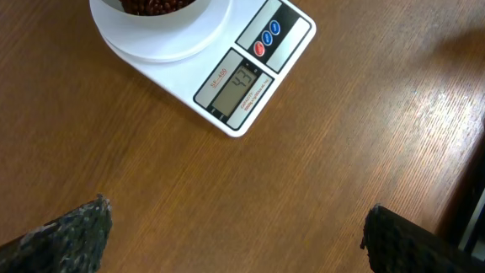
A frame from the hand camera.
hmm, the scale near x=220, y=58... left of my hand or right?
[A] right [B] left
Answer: B
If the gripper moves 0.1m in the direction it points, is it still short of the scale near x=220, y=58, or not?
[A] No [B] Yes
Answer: B
